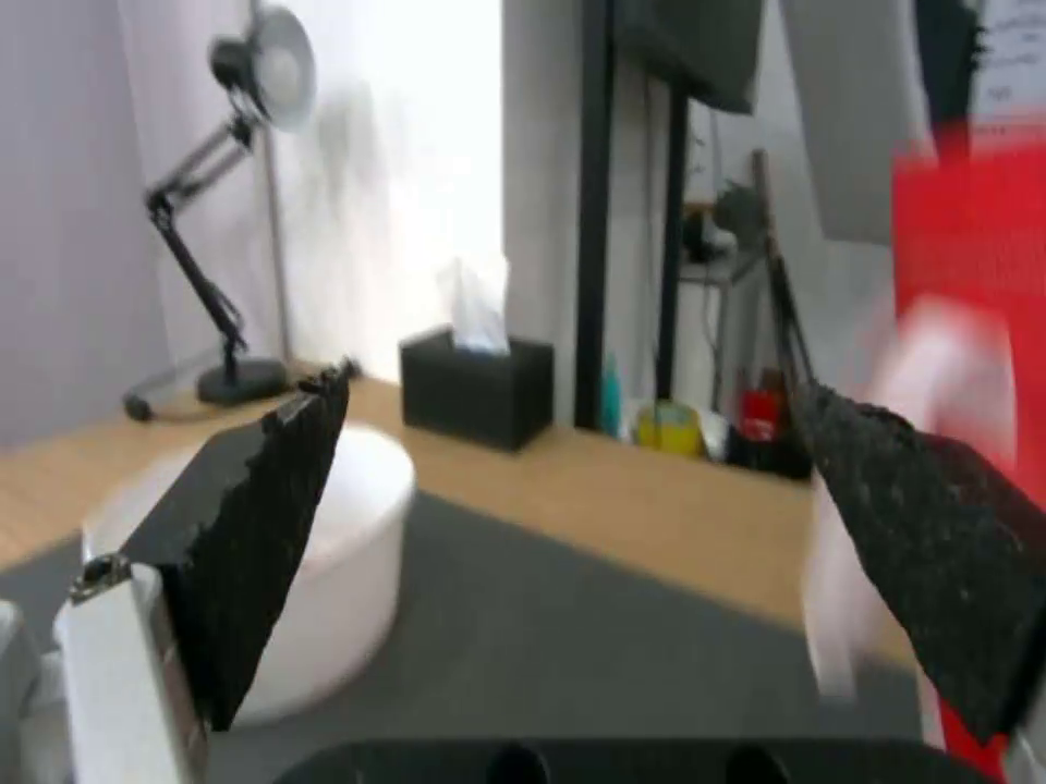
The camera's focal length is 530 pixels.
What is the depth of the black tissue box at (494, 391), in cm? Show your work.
Physical size: about 23.1 cm
Opposite edges: (401, 378), (553, 400)
Size in pixels = sqrt((553 - 401)^2 + (400 - 378)^2) = 154 px
Depth = focal length * physical size / size in pixels = 530 * 23.1 / 154 = 79.5 cm
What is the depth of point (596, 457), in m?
0.730
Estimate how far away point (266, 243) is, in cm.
105.0
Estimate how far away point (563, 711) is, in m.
0.393
